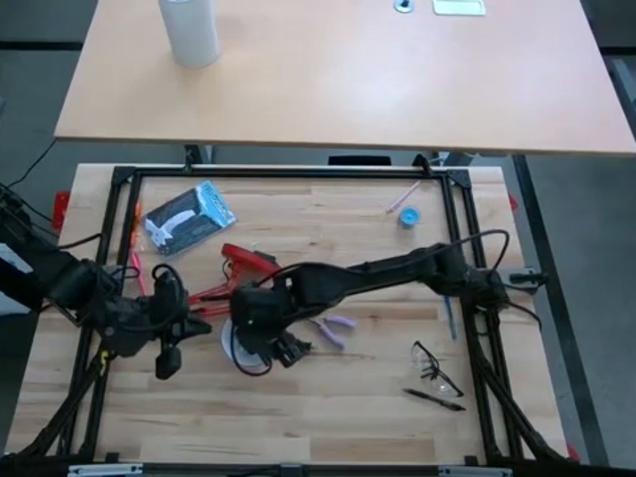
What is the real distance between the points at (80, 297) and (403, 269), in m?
0.484
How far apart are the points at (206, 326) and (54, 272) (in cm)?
26.4
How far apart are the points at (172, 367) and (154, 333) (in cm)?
6.8
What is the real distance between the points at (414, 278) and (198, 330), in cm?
37.2
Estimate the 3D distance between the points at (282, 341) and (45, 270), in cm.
41.6
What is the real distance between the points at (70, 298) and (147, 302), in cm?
11.7
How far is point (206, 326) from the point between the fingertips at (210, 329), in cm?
1.4
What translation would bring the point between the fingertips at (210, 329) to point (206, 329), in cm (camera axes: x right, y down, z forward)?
-0.4, -0.3, -1.5
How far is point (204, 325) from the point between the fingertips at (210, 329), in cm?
1.8
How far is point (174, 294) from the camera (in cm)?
65.3
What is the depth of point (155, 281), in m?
0.754
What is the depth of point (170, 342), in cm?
69.0
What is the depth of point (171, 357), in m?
0.649
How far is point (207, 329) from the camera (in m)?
0.749
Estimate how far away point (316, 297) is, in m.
0.647
